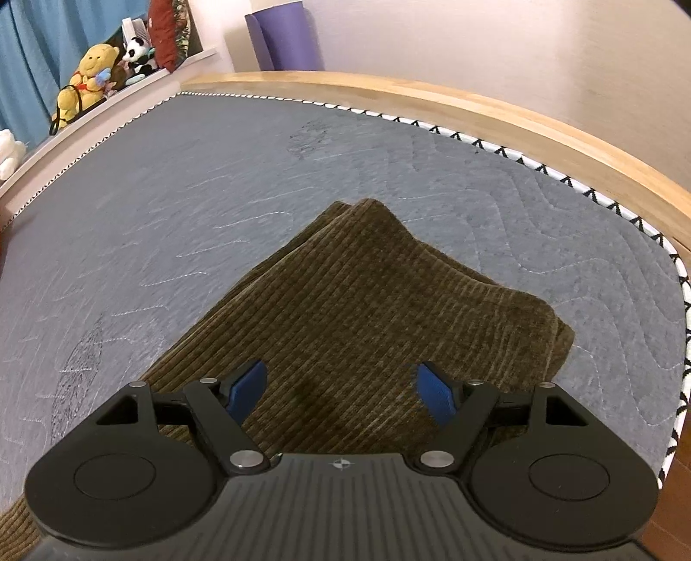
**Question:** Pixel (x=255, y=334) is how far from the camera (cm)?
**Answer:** 21.0

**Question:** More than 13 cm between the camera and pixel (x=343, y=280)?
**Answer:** yes

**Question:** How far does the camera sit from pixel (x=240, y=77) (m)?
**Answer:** 0.712

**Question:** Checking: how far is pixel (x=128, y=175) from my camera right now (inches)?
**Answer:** 21.3

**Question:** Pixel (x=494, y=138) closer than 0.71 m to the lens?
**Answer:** yes

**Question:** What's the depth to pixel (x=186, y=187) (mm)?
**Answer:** 428

